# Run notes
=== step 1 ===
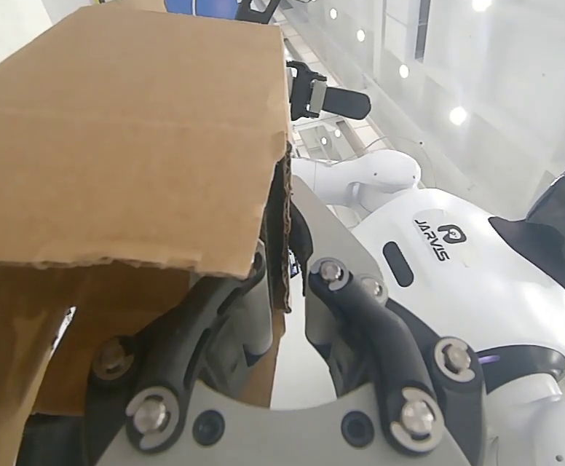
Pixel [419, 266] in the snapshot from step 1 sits 17.1 inches from the camera.
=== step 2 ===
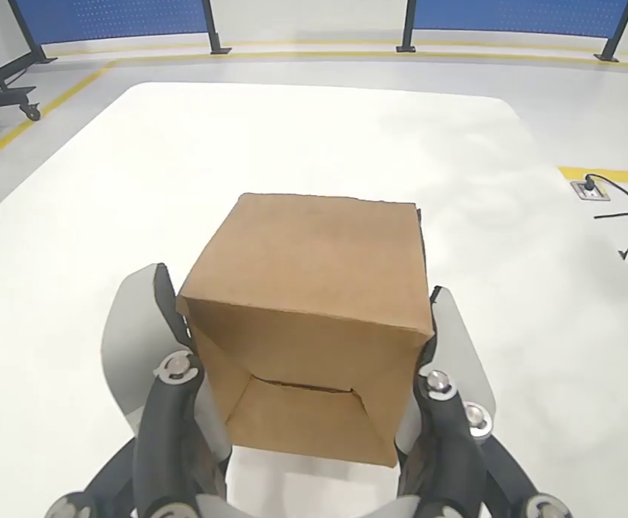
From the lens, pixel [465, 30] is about 103.3 inches away.
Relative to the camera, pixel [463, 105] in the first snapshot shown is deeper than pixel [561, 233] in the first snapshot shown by 169.8 inches.
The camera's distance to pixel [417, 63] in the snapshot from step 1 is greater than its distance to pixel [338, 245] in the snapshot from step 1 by 207.1 inches.
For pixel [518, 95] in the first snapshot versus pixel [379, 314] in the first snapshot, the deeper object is pixel [518, 95] in the first snapshot.
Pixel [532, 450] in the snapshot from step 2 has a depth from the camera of 7.3 inches.
